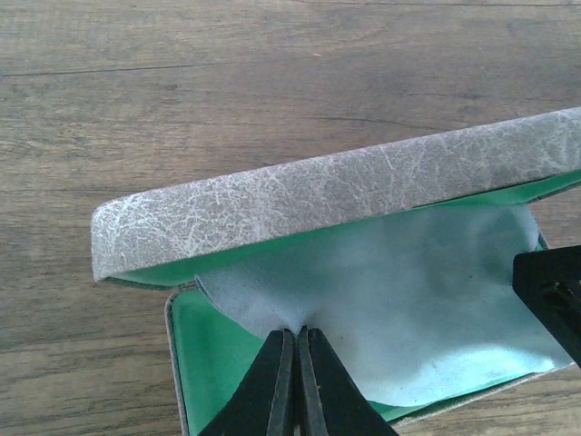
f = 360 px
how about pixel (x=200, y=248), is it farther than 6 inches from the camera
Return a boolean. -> False
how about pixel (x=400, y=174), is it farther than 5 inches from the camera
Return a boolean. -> False
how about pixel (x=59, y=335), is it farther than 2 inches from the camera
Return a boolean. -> True
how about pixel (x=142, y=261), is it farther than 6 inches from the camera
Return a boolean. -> False
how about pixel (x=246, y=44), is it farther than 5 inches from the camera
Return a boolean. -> True
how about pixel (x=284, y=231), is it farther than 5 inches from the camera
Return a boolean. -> False
